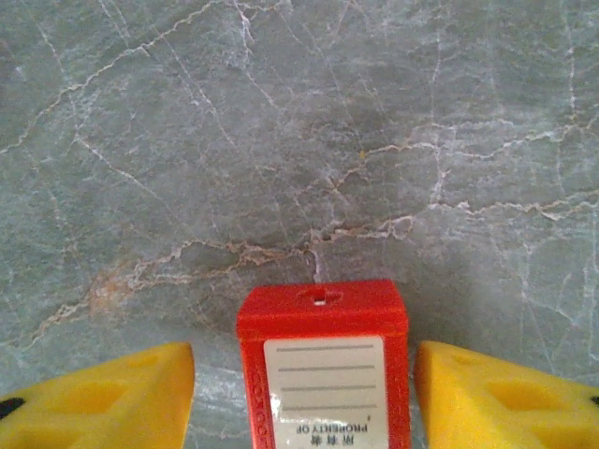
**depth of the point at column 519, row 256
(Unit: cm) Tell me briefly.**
9.4 centimeters from the camera.

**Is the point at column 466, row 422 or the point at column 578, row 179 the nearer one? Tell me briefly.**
It's the point at column 466, row 422.

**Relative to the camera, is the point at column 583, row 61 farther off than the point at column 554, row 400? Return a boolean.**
True

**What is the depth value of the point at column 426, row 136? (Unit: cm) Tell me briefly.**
It's 9.1 centimeters away.

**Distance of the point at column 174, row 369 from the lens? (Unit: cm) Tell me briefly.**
It's roughly 8.1 centimeters from the lens.

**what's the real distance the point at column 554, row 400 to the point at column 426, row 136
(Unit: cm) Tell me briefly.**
That's roughly 6.1 centimeters.

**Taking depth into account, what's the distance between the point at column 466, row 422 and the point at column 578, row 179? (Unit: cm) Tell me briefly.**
Approximately 6.5 centimeters.

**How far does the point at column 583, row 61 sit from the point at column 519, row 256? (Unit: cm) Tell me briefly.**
Roughly 4.9 centimeters in a straight line.

